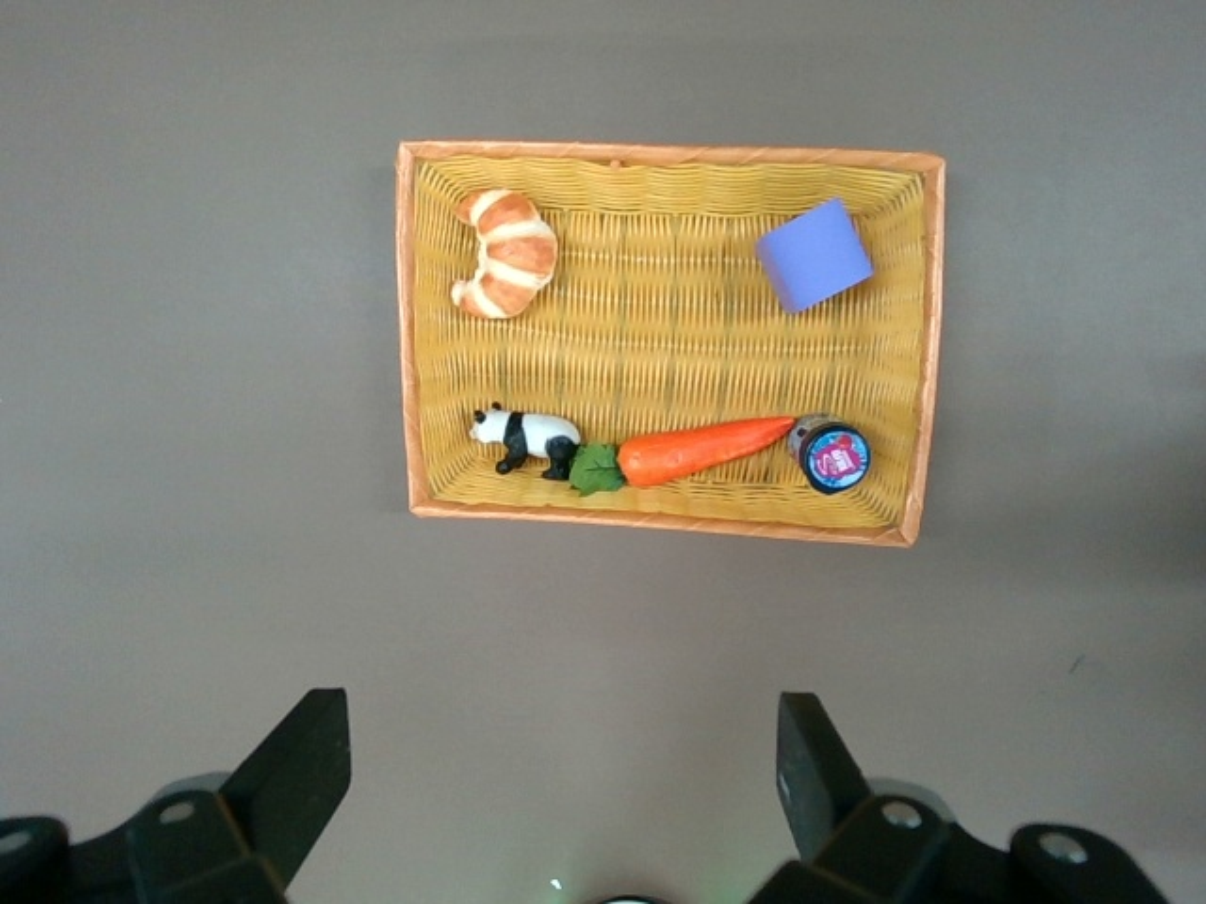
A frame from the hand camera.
(1) Judging from the image, how far is the carrot at [651, 460] from the small jar at [831, 451]?
Solution: 14.3 centimeters
(2) Find the distance between the yellow tray at [660, 328] and the camera.
Solution: 60.2 centimeters
(3) Which is larger in absolute terms, the carrot at [651, 460] or the yellow tray at [660, 328]?
Solution: The yellow tray
(4) The carrot at [651, 460] — how wide is it in reality?
Solution: 3.7 centimeters
(5) What gripper opening do I need for the small jar at [831, 451]?
Solution: 4.5 centimeters
(6) For this image, determine the depth of the purple block at [814, 258].
Solution: 51.9 centimeters
